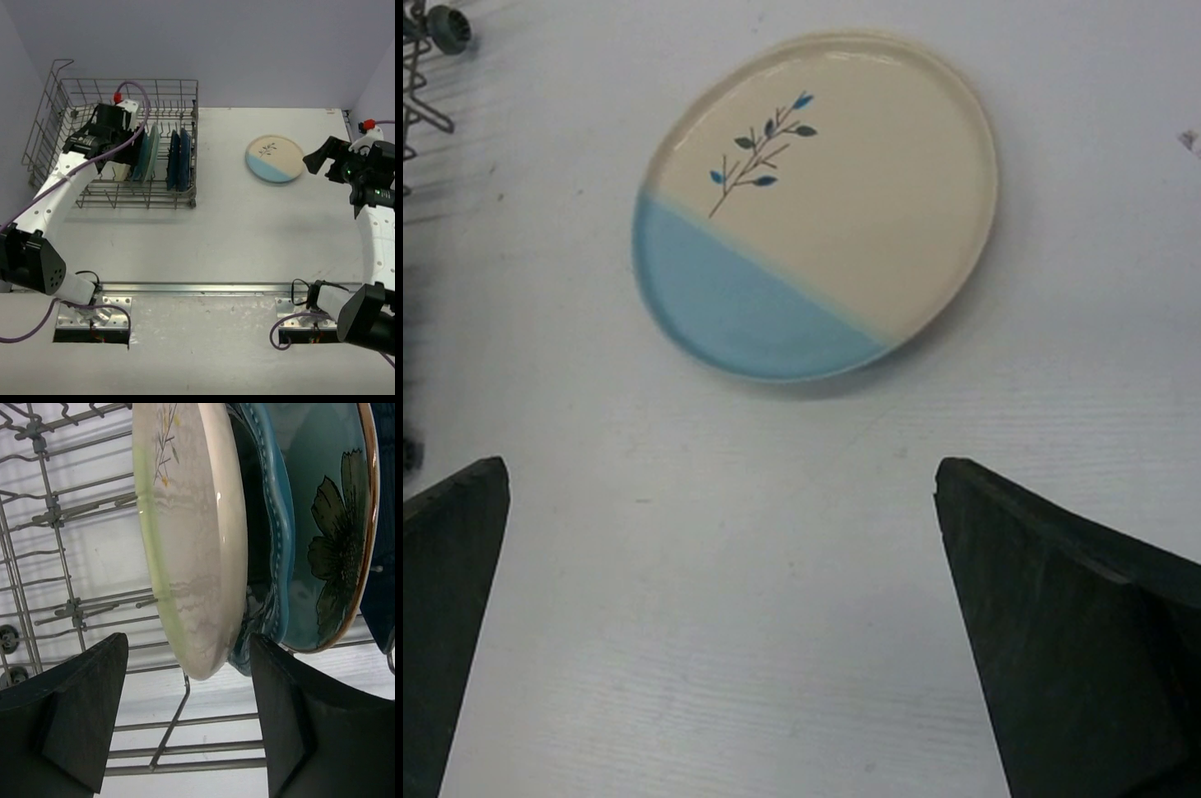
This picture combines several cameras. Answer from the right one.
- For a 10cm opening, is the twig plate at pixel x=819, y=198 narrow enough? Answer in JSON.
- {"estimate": false}
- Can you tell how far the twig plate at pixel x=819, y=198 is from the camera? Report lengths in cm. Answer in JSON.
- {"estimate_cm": 40.5}
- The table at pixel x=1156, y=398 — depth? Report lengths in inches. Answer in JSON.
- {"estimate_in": 12.7}
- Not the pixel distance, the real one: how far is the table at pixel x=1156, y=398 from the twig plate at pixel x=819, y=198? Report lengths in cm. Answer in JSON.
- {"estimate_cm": 19.8}
